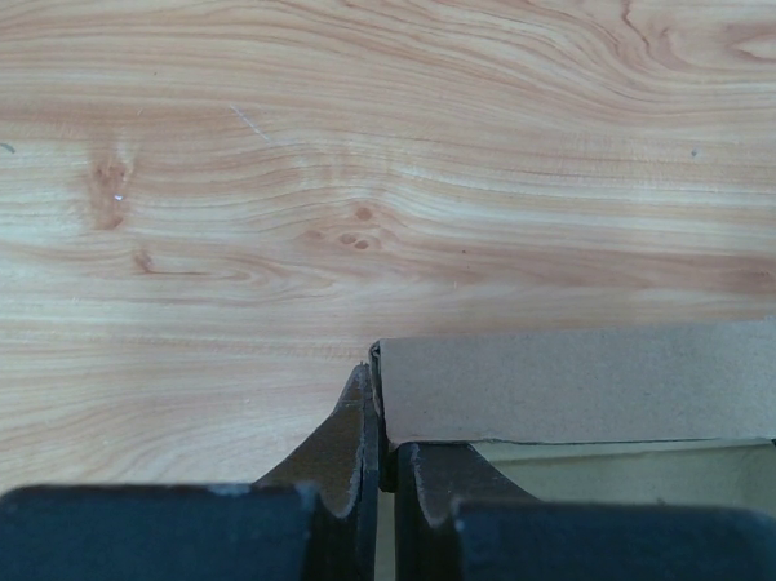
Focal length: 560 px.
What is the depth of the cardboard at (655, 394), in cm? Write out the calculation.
Real size ≈ 2.1 cm
Endpoints: (654, 328), (657, 440)
Size in the image = √((657 - 654)² + (440 - 328)²) = 112 px
Depth = focal length · real size / size in the image = 560 · 2.1 / 112 = 10.5 cm
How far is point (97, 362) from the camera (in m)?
0.19
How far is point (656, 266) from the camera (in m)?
0.20
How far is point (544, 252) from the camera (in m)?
0.20
